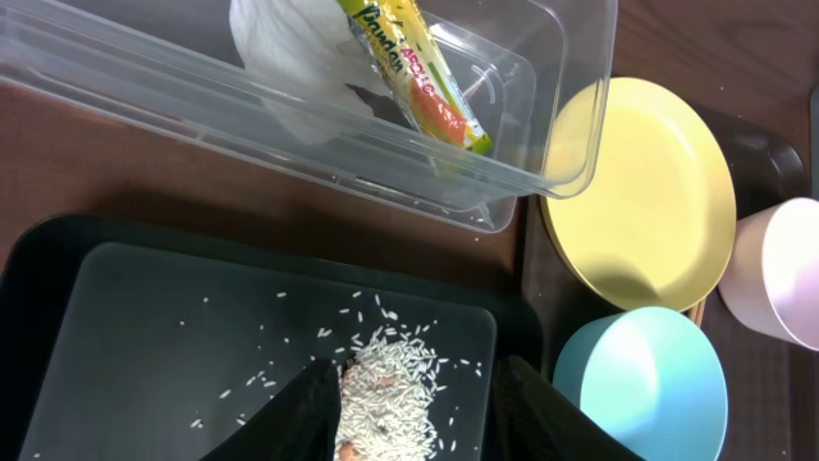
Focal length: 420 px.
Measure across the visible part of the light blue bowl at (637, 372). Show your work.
Actual span ≈ 11.6 cm
Edge pixels: (587, 326), (723, 439)
Span in the image = sqrt((723 - 587)^2 + (439 - 326)^2) = 177 px
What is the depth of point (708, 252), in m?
0.338
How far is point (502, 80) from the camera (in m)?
0.313
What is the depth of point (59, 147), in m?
0.223
